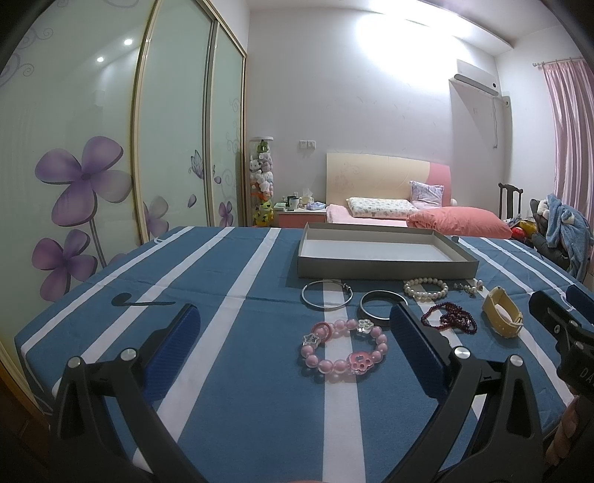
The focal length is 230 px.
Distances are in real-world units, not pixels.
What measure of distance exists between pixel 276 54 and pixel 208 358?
2.80 metres

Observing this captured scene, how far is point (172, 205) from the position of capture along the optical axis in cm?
114.9

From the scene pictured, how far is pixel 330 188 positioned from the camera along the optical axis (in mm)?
2291

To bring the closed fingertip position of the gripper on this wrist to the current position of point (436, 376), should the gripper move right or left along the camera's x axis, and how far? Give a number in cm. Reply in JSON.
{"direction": "right", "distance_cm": 4.9}

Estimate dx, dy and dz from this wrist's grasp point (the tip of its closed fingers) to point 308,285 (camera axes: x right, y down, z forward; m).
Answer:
(0.018, 0.028, 0.197)

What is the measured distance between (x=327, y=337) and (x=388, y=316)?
3.46 inches

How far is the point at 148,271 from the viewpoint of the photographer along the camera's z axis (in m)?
0.35

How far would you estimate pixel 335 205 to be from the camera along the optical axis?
231.1 centimetres

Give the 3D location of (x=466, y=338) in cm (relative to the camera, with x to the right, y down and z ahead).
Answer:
(19.8, 11.2, 19.4)

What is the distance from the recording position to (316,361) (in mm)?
185

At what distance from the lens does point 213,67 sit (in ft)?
4.14

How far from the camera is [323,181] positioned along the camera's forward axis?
2.35 meters

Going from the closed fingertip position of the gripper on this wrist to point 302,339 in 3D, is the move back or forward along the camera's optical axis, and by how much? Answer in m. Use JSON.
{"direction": "forward", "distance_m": 0.091}

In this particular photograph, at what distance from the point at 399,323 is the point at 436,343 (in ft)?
0.09

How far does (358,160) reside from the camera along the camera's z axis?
7.202ft

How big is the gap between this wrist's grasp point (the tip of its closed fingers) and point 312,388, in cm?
9.5

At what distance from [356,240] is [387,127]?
85.89 inches

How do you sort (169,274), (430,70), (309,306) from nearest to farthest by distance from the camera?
(309,306), (169,274), (430,70)

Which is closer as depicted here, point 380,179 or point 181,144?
point 181,144

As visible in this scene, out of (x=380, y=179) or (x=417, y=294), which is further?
(x=380, y=179)

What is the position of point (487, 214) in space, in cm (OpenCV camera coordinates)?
(134.2, -19.9, 118.0)

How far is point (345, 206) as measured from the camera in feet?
7.61

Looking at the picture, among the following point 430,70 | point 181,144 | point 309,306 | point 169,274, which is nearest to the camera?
point 309,306

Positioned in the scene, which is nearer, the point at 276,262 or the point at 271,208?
the point at 276,262

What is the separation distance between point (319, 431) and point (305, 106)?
2.53 meters

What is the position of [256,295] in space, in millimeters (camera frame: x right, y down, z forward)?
(-55, 72, 302)

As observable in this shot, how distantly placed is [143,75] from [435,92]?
2824 millimetres
